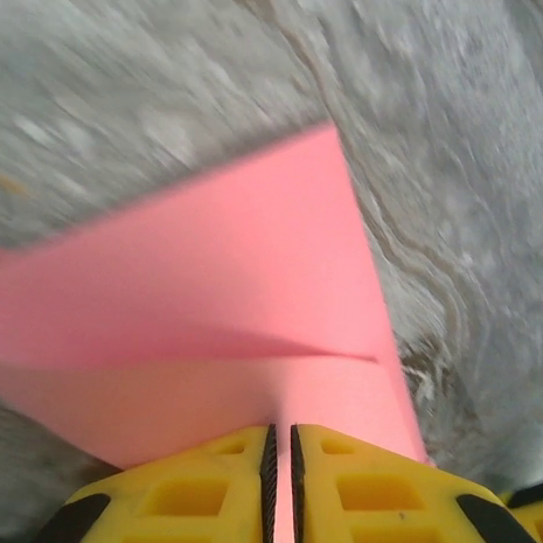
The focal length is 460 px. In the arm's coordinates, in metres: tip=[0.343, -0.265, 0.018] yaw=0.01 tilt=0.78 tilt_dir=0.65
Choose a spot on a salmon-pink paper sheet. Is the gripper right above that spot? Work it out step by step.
Salmon-pink paper sheet: pixel (216, 308)
Going straight down, the gripper lands at: (271, 444)
Error right in the picture ≈ -0.014 m
Error up in the picture ≈ 0.029 m
Picture right, in the arm's axes = (cos(yaw), sin(yaw)) = (cos(0.01), sin(0.01)) = (1.000, 0.010)
Picture up, in the arm's axes = (-sin(yaw), cos(yaw)) = (-0.010, 1.000)
Move = error right · picture right + error up · picture up = -0.014 · (1.000, 0.010) + 0.029 · (-0.010, 1.000) = (-0.014, 0.029) m
New position = tip + move = (0.343, -0.265) + (-0.014, 0.029) = (0.329, -0.236) m
Length of the move = √((-0.014)² + 0.029²) = 0.032 m
Lined up (within 0.02 m)? 0.032 ≥ 0.02, so no
